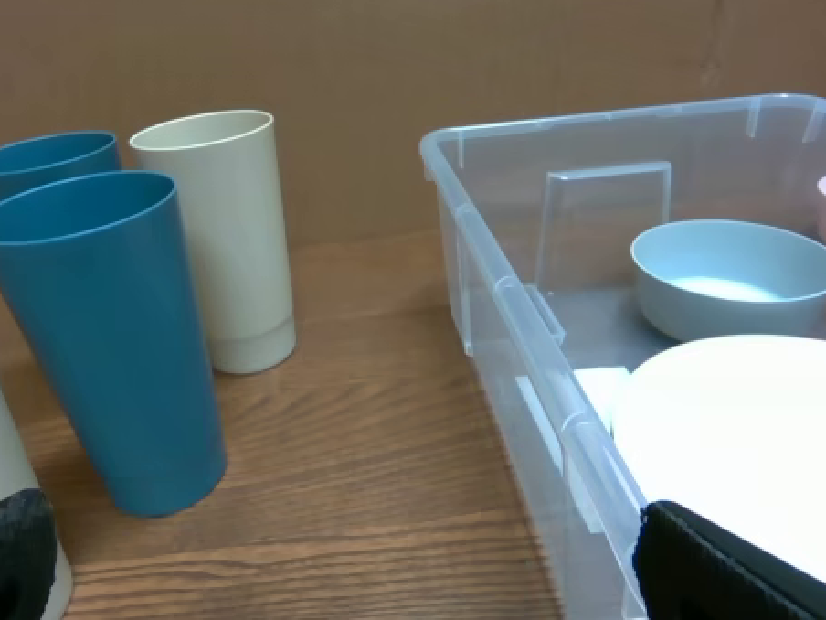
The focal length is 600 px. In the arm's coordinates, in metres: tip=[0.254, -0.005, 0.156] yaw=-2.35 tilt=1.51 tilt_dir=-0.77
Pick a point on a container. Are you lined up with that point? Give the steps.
Container: pixel (558, 183)
Going straight down, the gripper lands: below the picture
Offset right in the picture ≈ 0.146 m
Offset up in the picture ≈ 0.359 m
Picture right, in the arm's axes = (cos(yaw), sin(yaw)) = (cos(-2.35), sin(-2.35)) = (-0.703, -0.711)
Picture up, in the arm's axes = (-sin(yaw), cos(yaw)) = (0.711, -0.703)
Move = offset right · picture right + offset up · picture up = 0.146 · (-0.703, -0.711) + 0.359 · (0.711, -0.703) = (0.153, -0.356) m
New position = tip + move = (0.254, -0.005) + (0.153, -0.356) = (0.407, -0.361) m
Length of the move = √(0.153² + (-0.356)²) = 0.387 m
Lined up (within 0.02 m)? 0.387 ≥ 0.02, so no
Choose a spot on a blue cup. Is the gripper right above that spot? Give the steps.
Blue cup: pixel (79, 242)
Going straight down, the gripper lands: below the picture
Offset right in the picture ≈ -0.106 m
Offset up in the picture ≈ 0.147 m
Picture right, in the arm's axes = (cos(yaw), sin(yaw)) = (cos(-2.35), sin(-2.35)) = (-0.703, -0.711)
Picture up, in the arm's axes = (-sin(yaw), cos(yaw)) = (0.711, -0.703)
Move = offset right · picture right + offset up · picture up = -0.106 · (-0.703, -0.711) + 0.147 · (0.711, -0.703) = (0.179, -0.028) m
New position = tip + move = (0.254, -0.005) + (0.179, -0.028) = (0.433, -0.033) m
Length of the move = √(0.179² + (-0.028)²) = 0.181 m
Lined up (within 0.02 m)? 0.181 ≥ 0.02, so no
